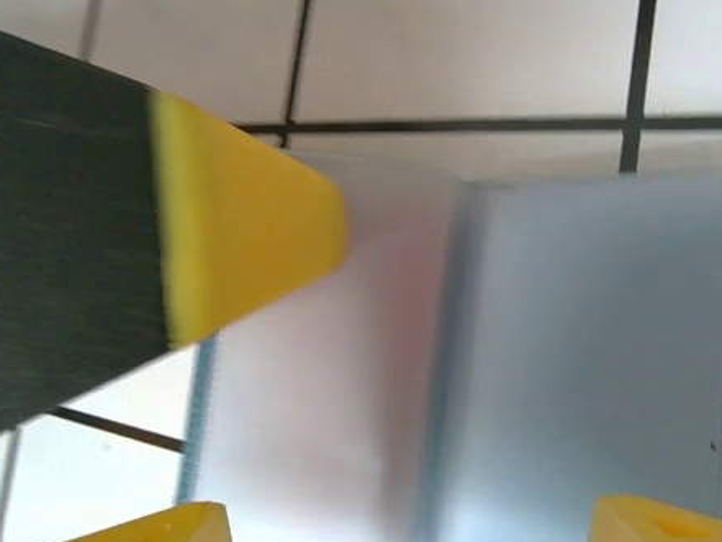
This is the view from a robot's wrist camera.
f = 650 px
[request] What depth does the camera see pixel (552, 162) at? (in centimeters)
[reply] 15.6 cm
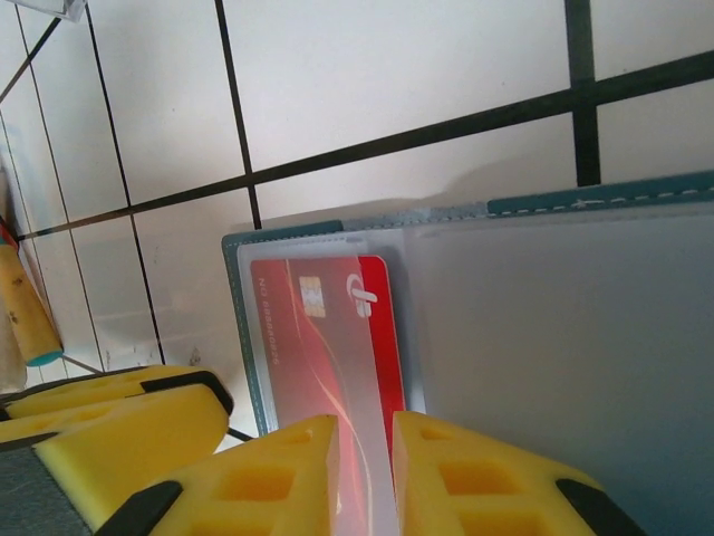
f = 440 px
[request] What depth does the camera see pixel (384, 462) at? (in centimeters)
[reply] 11.0 cm
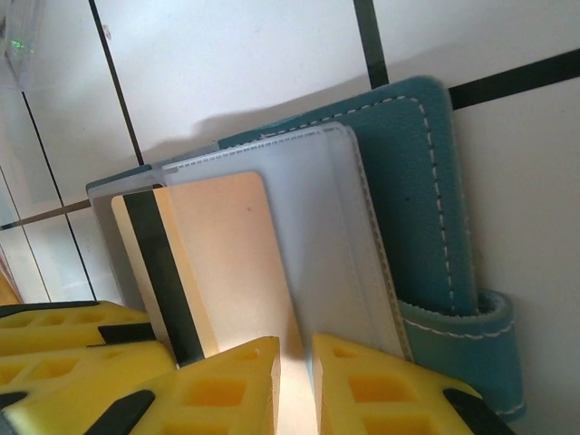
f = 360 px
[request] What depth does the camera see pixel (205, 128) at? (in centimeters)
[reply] 10.8 cm
